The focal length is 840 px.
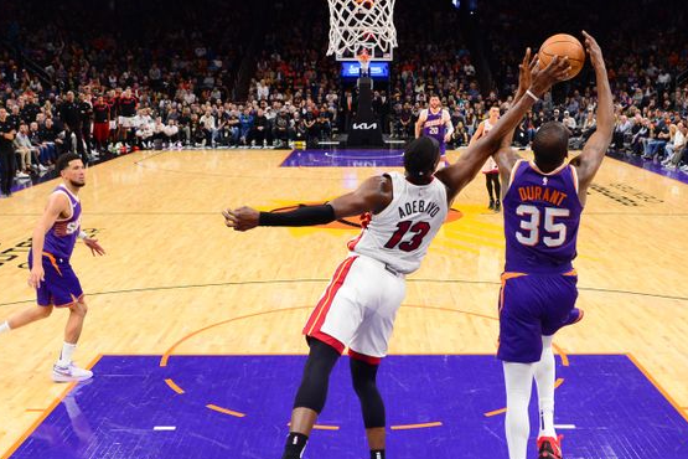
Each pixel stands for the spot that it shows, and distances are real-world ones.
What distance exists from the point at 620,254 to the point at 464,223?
8.71 feet

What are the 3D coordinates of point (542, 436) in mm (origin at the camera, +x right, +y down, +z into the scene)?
(1148, 1194, 4768)

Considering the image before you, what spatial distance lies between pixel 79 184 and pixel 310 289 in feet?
10.7

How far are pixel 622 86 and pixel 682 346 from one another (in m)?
23.8

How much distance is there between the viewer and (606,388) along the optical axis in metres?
6.01

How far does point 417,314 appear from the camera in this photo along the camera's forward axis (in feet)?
26.2

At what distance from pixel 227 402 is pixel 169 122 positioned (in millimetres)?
20084

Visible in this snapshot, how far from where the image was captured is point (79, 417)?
5621mm

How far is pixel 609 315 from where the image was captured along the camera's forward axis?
792 centimetres

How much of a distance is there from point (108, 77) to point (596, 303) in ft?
76.5

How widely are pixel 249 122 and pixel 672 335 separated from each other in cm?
1926

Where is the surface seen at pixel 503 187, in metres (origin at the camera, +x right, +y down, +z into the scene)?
(0.86, -0.22, 4.51)

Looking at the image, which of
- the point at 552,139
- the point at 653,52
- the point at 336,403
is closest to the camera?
the point at 552,139

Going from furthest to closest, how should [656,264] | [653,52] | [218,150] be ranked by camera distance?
[653,52]
[218,150]
[656,264]

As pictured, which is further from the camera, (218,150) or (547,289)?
(218,150)

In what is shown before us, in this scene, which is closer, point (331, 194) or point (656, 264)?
point (656, 264)

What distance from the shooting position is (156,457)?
503 cm

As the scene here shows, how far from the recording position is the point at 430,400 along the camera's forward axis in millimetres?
5832

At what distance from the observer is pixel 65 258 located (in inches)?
246

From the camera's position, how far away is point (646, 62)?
29693mm

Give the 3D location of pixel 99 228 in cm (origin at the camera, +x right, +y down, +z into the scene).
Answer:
(-355, 0, 1238)

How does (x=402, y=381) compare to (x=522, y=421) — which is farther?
(x=402, y=381)

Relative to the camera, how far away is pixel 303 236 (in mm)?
11744
